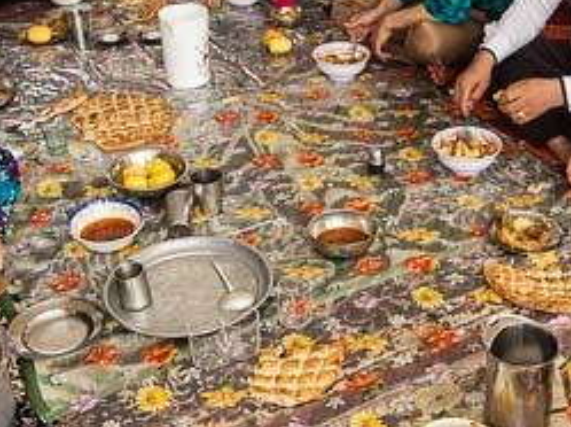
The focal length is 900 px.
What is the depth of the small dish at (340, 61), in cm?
373.9
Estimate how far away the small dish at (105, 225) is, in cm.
266.3
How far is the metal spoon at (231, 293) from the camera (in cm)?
229.3
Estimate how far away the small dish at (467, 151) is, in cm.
301.2
